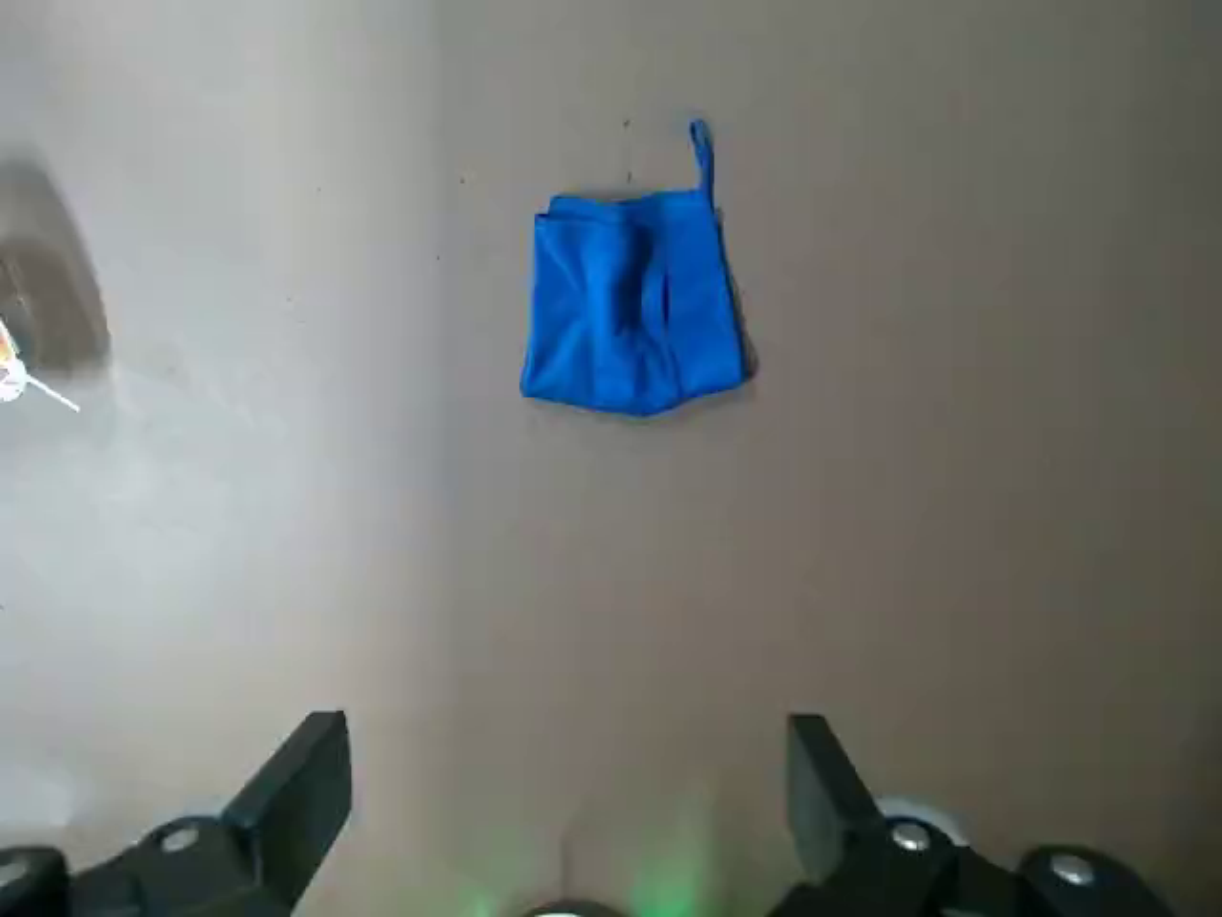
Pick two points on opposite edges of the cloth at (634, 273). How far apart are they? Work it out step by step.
True size ≈ 13.8 cm
Edge pixels: (533, 289), (724, 260)
Size in the image = √((724 − 533)² + (289 − 260)²) = 193 px
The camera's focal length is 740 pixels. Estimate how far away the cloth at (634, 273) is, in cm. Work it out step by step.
Distance from the camera = focal length × true size / size in the image = 740 × 13.8 / 193 = 52.9 cm
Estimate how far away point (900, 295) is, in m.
0.54
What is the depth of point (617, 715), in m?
0.63
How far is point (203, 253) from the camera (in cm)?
53.2
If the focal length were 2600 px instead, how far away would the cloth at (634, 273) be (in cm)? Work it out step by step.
Distance from the camera = focal length × true size / size in the image = 2600 × 13.8 / 193 = 185.9 cm
